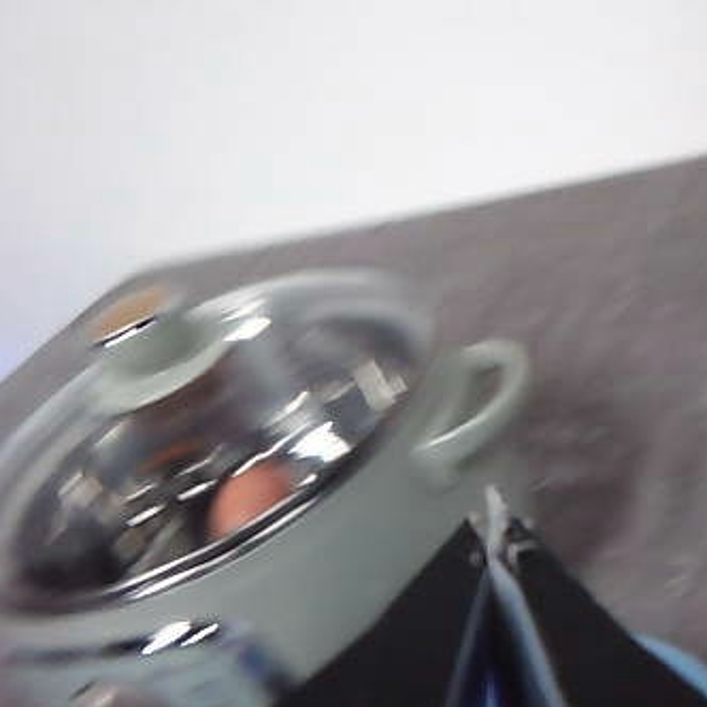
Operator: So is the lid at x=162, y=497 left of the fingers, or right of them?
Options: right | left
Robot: left
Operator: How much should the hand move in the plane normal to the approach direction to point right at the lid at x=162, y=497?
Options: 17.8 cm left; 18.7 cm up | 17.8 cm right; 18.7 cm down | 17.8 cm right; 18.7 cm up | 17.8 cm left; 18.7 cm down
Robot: 17.8 cm left; 18.7 cm down
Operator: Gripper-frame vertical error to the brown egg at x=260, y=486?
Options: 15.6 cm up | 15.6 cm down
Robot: 15.6 cm down
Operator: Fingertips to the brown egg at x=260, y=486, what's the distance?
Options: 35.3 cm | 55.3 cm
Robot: 35.3 cm
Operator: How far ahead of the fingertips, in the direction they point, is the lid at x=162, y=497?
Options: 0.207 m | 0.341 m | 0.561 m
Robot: 0.341 m
